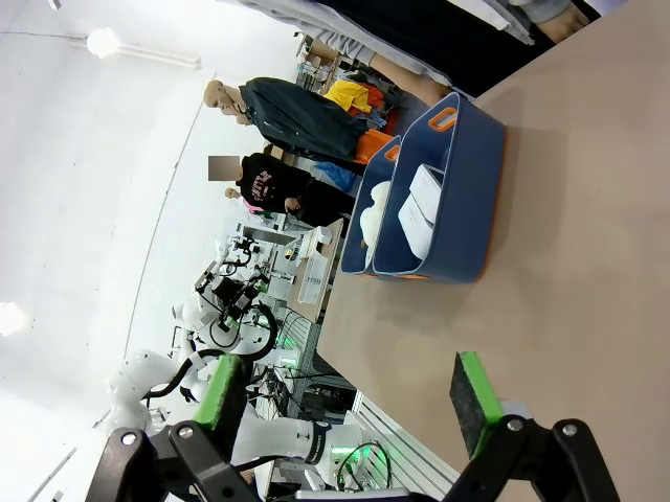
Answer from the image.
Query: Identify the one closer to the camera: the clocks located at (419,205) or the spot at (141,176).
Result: The clocks located at (419,205).
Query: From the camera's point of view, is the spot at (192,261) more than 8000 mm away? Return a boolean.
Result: False
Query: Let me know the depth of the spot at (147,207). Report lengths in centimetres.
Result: About 378.3 cm.
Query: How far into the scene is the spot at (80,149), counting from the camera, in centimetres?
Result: About 350.2 cm.
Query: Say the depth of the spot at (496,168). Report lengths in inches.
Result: About 19.8 in.
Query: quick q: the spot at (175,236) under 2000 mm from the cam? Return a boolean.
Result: False
